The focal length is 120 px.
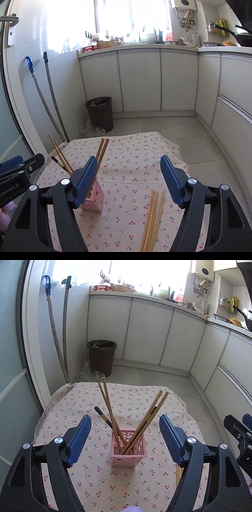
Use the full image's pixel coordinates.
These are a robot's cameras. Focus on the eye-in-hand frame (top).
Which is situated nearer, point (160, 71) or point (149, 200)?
point (149, 200)

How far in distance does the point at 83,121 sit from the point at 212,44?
1490 millimetres

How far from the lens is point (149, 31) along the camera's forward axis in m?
1.103

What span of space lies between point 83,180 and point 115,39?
1.806 m

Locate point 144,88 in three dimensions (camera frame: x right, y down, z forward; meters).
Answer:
(0.183, -0.368, 1.134)

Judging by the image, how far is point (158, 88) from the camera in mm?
1118

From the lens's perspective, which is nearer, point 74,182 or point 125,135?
point 74,182

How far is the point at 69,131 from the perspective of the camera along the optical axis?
92.2 centimetres

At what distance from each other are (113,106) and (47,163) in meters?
0.922

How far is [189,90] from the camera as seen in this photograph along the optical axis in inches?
42.30

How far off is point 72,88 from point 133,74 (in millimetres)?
587

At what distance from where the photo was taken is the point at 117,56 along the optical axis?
98.9 cm

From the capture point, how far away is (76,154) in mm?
514

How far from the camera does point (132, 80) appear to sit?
110.1 cm

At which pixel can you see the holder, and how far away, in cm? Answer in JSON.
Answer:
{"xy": [95, 201], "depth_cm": 25.6}

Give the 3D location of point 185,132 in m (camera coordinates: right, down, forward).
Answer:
(0.545, 0.058, 1.006)

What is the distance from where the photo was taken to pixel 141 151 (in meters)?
0.487

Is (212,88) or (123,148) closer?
(123,148)
